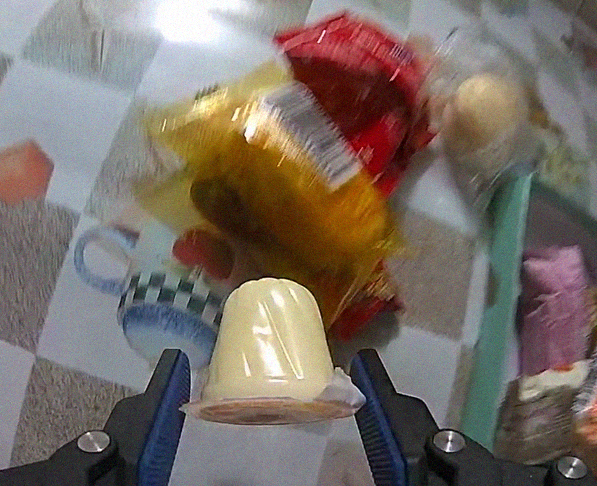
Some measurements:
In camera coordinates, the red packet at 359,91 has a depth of 19.0cm.
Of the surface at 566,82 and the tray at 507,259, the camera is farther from the surface at 566,82.
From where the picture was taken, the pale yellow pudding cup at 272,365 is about 9.4cm away.
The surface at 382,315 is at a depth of 20.7cm.
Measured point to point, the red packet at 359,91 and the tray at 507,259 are 12.0cm apart.
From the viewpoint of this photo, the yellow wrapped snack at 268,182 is 16.2cm away.
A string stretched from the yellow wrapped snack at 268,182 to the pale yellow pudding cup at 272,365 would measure 8.5cm.
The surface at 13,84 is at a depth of 16.1cm.
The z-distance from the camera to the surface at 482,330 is 22.4cm.
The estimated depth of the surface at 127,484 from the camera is 6.7cm.
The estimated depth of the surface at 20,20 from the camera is 16.7cm.
